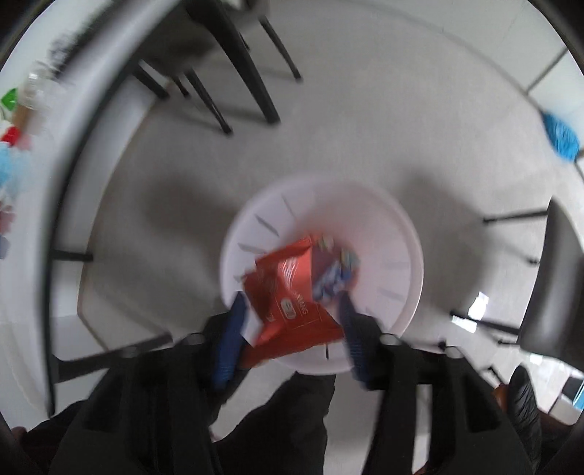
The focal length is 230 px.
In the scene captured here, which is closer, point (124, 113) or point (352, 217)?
point (352, 217)

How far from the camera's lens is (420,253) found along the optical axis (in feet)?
0.780

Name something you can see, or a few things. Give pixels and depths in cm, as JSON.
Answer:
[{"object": "red wrapper", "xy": [288, 300], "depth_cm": 11.5}, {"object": "white bin", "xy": [394, 234], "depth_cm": 28.0}]

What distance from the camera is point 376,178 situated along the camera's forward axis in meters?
0.765

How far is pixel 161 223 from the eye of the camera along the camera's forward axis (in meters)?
0.877

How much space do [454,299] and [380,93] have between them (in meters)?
0.918

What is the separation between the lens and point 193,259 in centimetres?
84.2

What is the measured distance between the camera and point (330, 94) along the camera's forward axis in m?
0.809

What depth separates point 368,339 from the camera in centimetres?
8.0

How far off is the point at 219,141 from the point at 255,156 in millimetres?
194

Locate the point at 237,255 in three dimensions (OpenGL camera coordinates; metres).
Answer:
(-0.071, -0.018, -0.294)

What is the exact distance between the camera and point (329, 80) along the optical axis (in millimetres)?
816

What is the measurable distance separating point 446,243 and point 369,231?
1.958 feet

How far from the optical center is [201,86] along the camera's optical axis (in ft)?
1.886

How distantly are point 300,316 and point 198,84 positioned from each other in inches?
30.30

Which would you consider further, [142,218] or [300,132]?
[142,218]

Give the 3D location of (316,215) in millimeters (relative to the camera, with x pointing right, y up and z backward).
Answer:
(44, 45, -387)

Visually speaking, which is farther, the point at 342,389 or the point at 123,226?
the point at 123,226
